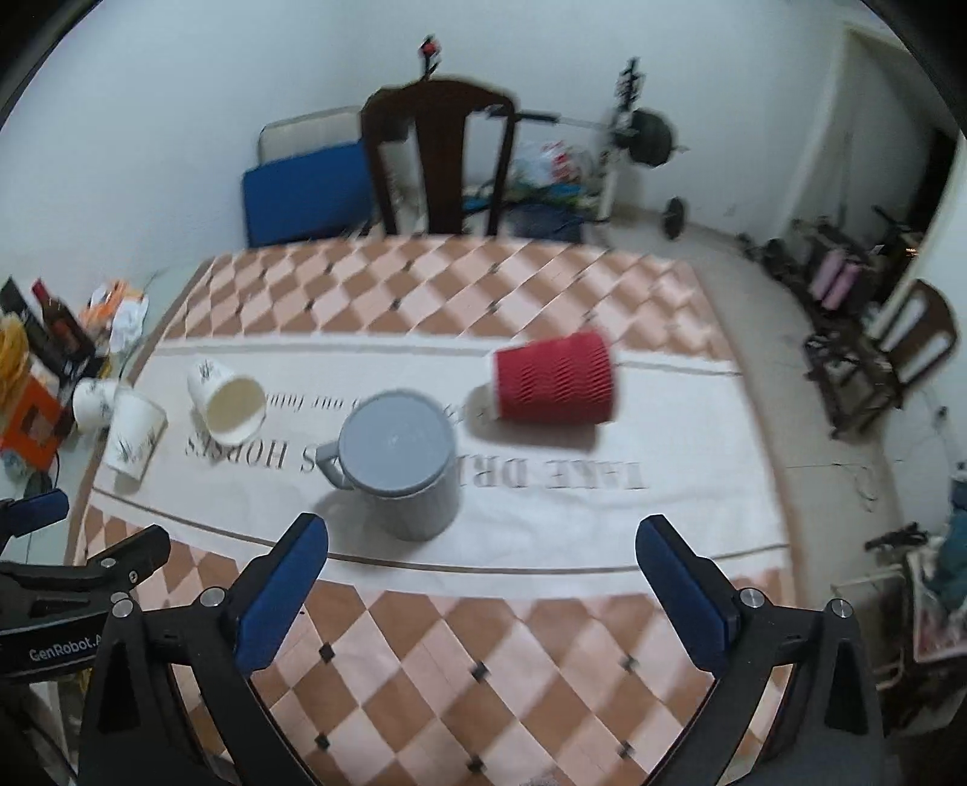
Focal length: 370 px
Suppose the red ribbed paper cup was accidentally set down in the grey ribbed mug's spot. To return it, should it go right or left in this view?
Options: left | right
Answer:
right
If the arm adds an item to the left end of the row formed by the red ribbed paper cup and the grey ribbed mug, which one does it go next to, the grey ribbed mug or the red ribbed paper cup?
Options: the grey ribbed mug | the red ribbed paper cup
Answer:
the grey ribbed mug
